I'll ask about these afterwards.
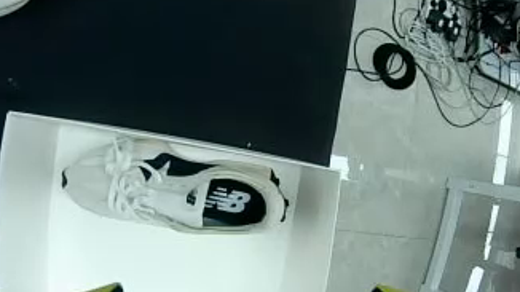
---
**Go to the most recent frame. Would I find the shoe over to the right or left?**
left

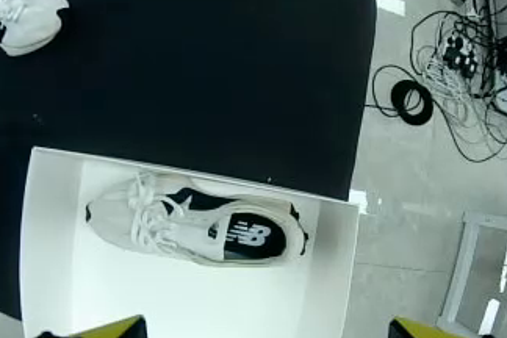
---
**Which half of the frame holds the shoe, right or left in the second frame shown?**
left

